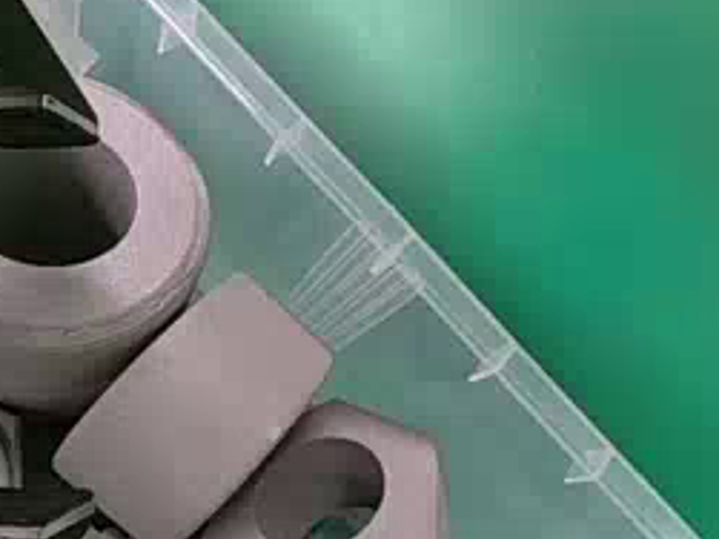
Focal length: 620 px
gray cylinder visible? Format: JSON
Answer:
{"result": true}
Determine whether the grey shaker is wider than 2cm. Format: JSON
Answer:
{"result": null}
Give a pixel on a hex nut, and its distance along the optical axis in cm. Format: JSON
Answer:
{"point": [408, 514], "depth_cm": 21.4}
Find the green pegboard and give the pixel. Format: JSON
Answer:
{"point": null}
